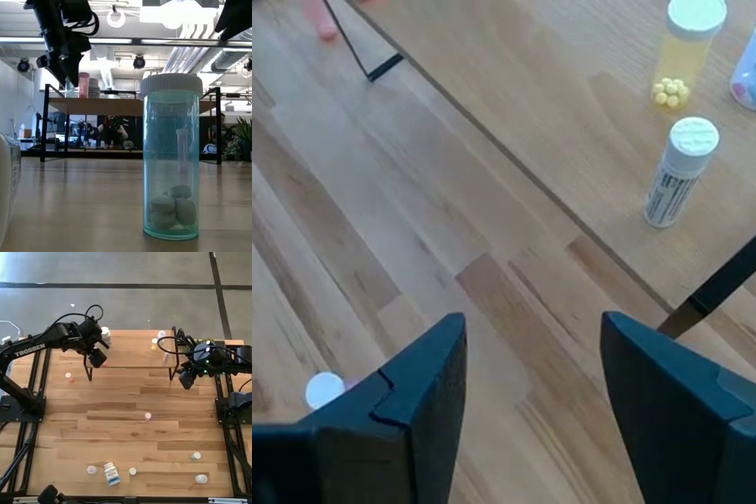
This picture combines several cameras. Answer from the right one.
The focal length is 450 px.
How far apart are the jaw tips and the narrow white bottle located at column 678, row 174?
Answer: 11.6 centimetres.
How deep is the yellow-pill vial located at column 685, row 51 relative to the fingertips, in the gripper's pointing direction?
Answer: 15.0 centimetres.
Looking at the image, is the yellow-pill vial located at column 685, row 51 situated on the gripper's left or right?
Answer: Right.
